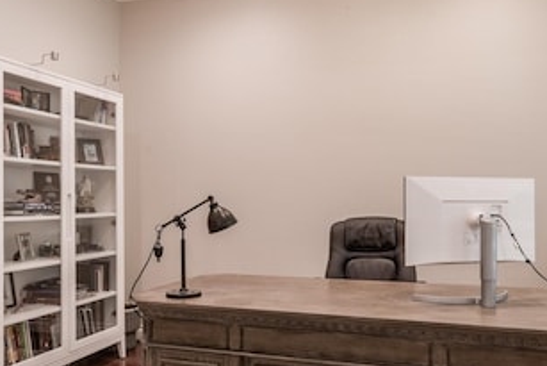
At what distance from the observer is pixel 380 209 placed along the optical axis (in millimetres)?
3960

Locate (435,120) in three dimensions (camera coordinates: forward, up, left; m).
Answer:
(3.83, 0.44, -1.15)

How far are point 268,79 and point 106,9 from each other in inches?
60.9

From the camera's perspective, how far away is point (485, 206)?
2.10 m

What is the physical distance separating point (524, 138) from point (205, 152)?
239cm

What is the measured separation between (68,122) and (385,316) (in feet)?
8.72

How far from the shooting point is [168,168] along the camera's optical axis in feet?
15.1

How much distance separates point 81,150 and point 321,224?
1816 mm

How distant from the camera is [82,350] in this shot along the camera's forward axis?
3.77 meters

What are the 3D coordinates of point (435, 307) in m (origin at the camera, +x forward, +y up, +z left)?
(2.07, -0.48, -0.62)

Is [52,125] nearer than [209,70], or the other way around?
[52,125]

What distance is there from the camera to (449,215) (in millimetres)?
2094

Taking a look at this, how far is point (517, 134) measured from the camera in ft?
12.0

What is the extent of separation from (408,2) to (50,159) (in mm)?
2697

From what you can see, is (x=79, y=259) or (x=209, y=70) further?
(x=209, y=70)

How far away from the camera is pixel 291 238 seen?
13.8 feet

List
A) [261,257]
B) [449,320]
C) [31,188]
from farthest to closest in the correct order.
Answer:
[261,257], [31,188], [449,320]

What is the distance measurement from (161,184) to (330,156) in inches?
58.4

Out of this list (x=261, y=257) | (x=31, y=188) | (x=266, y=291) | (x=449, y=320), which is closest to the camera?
(x=449, y=320)

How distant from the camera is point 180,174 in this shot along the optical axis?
14.9 feet

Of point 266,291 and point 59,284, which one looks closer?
point 266,291

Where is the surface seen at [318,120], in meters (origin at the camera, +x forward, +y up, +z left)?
(4.13, 0.47, -0.34)

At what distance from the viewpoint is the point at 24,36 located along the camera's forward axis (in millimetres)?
3864
